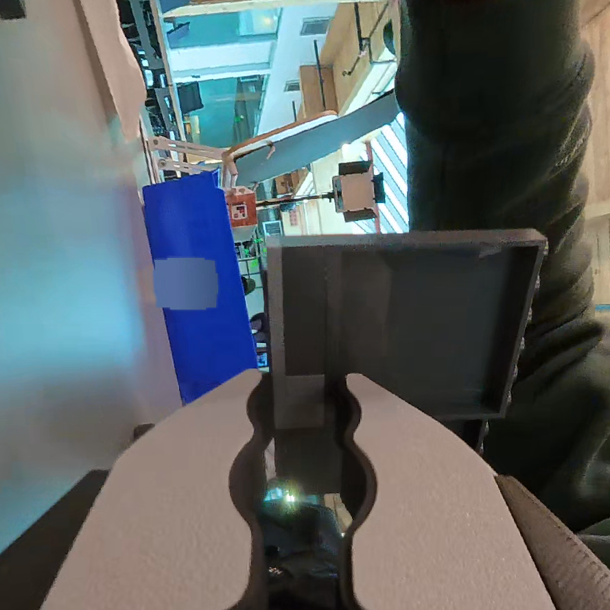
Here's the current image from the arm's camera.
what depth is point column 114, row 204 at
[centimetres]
44.4 cm.
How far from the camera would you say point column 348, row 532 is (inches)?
Maybe 3.1 in.
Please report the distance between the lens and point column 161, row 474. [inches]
About 3.5 in from the camera.
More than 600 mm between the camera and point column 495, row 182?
No
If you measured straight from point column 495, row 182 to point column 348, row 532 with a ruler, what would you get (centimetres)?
Just about 22.0 cm.
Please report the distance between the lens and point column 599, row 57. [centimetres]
The depth is 393.9 cm.
